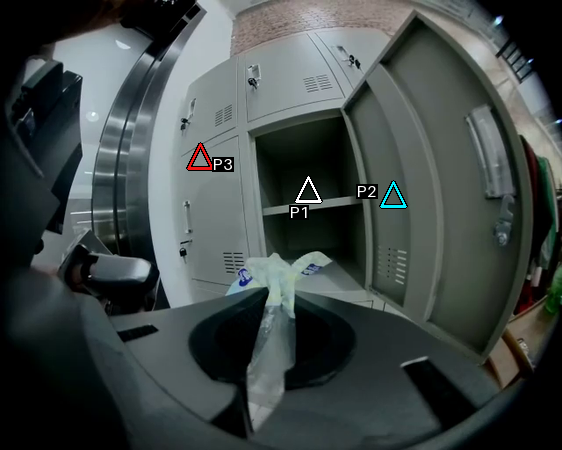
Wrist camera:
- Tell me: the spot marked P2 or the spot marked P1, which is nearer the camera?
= spot marked P2
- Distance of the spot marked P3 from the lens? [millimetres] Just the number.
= 367
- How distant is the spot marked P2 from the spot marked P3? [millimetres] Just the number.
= 517
